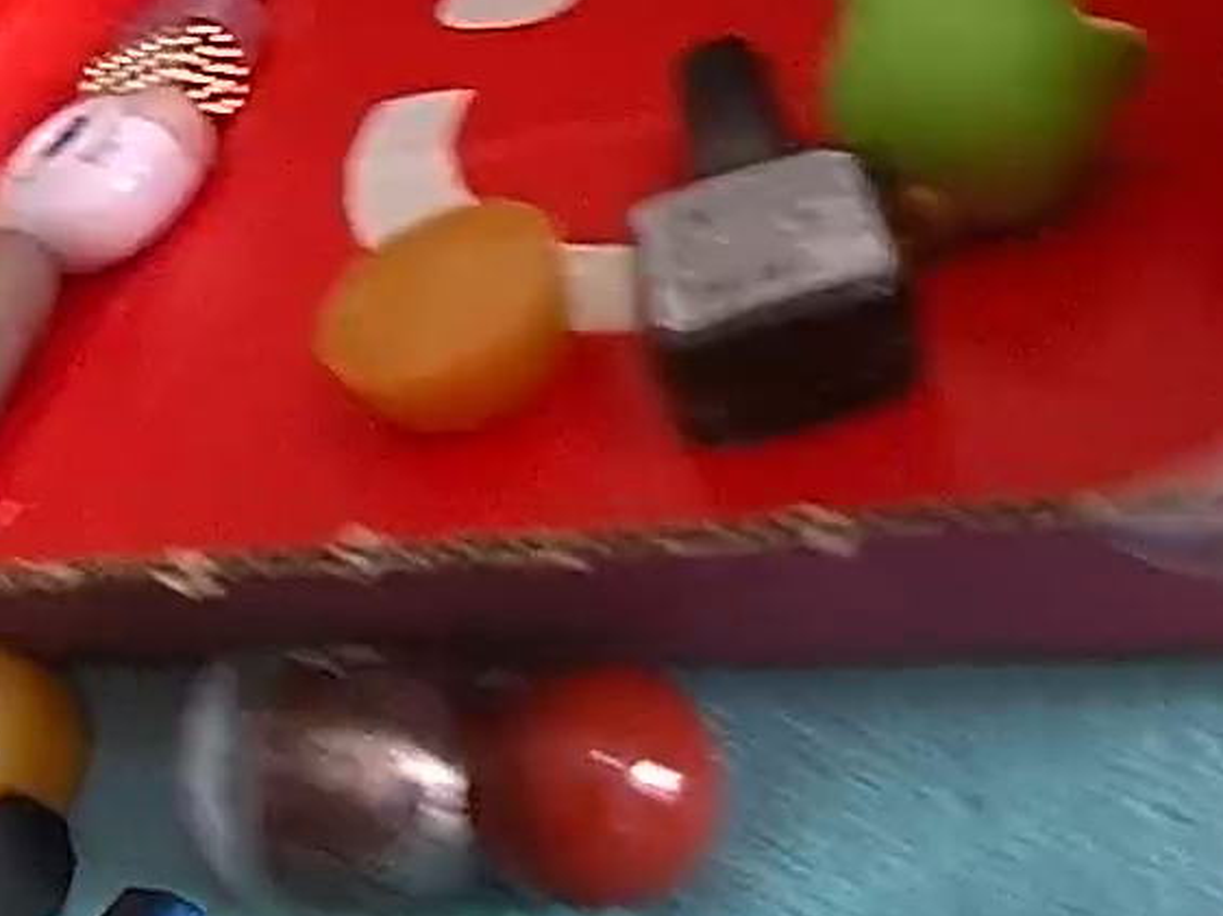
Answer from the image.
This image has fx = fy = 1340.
Question: Need the closer of the green toy @ x=976, y=83 and the red ball to the camera.
Answer: The red ball.

Question: What's the grasp width for the red ball?
Answer: About 1.0 inches.

